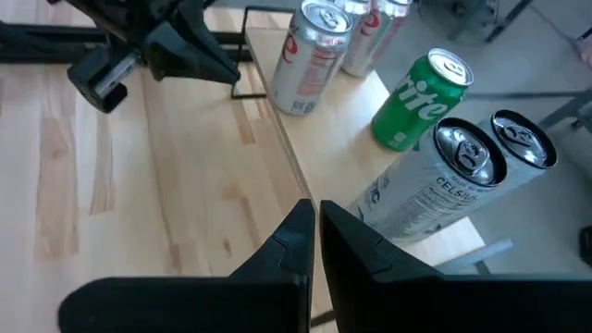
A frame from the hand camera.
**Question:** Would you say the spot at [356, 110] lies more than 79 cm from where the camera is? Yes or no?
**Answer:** no

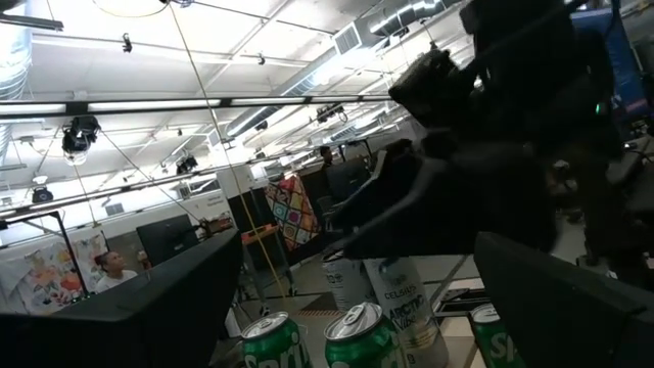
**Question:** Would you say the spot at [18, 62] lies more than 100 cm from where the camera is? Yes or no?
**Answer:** yes

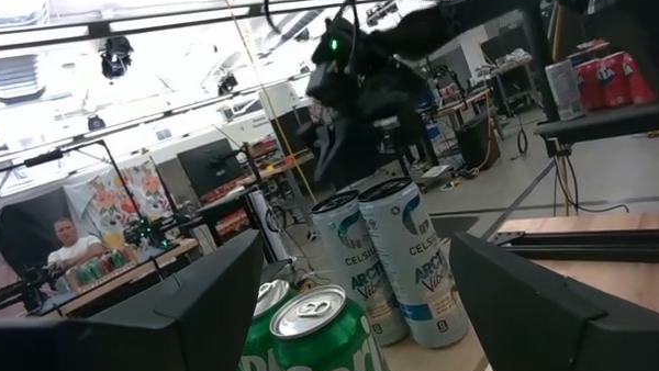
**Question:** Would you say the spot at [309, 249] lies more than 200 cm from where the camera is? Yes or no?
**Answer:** yes

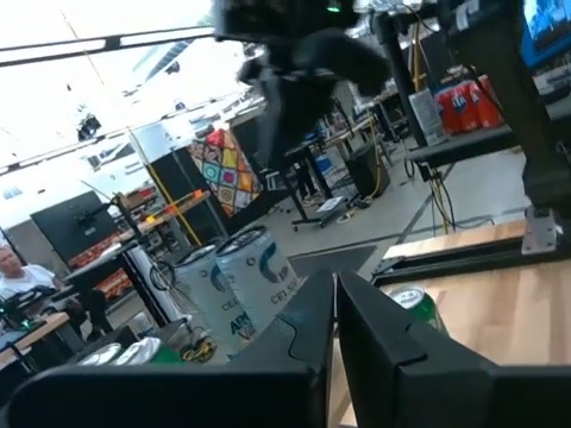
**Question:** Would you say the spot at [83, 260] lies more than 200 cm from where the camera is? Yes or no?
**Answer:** yes

